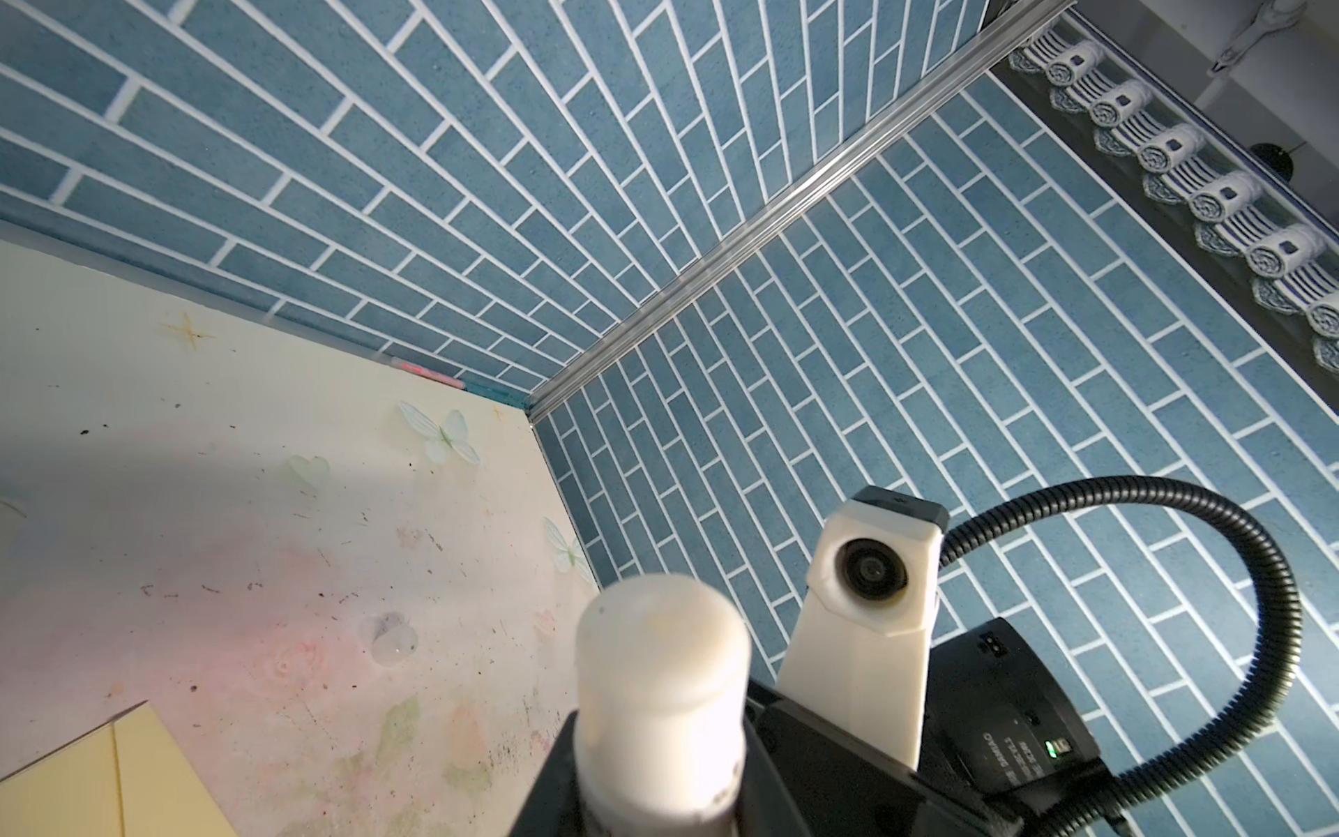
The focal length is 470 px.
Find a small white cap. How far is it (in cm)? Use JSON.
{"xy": [662, 635], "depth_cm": 6.3}
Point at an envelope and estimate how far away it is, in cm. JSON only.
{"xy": [118, 782], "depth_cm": 23.8}
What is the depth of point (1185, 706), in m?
0.510
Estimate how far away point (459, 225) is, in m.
0.505
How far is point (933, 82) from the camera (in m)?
0.646
